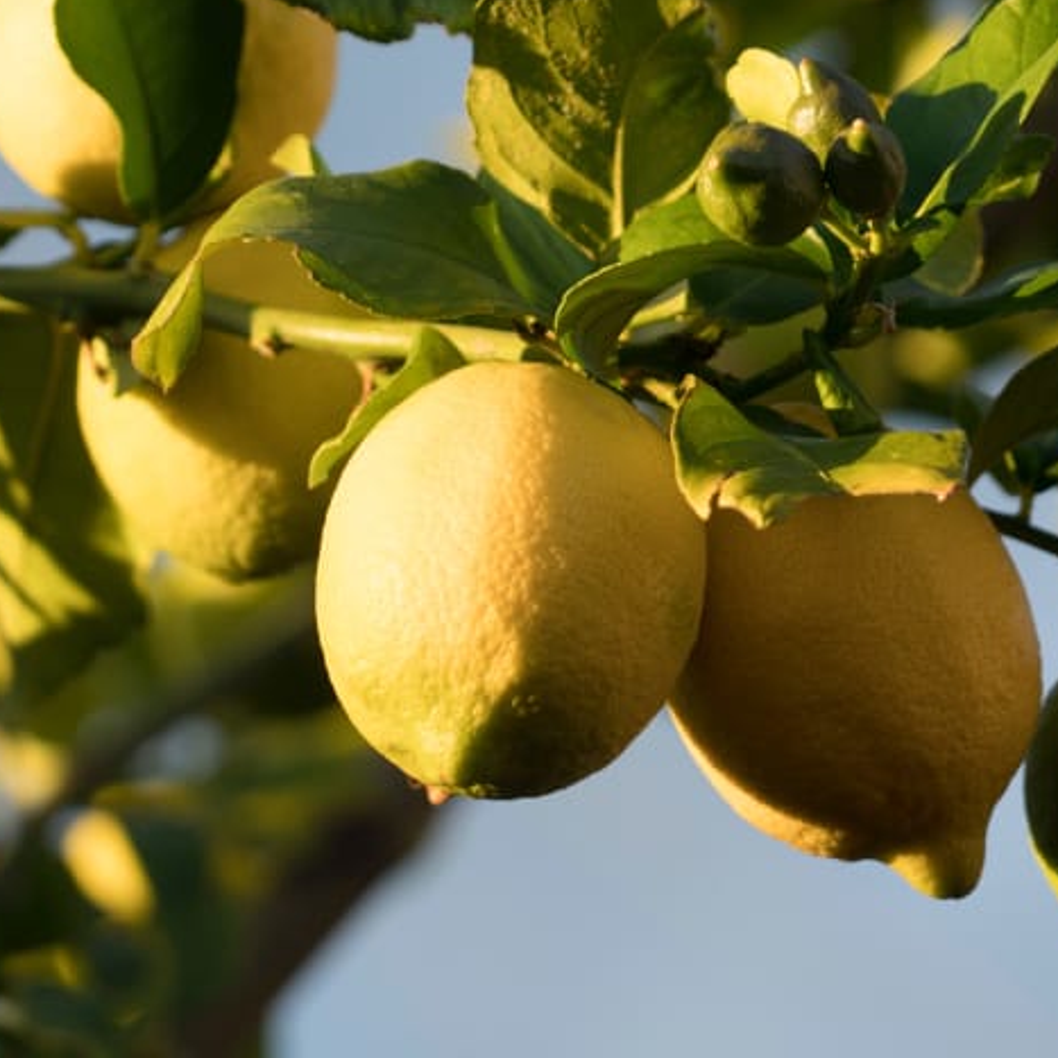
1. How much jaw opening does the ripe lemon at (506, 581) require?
6.7 centimeters
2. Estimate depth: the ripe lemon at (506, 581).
Roughly 56.3 centimeters.
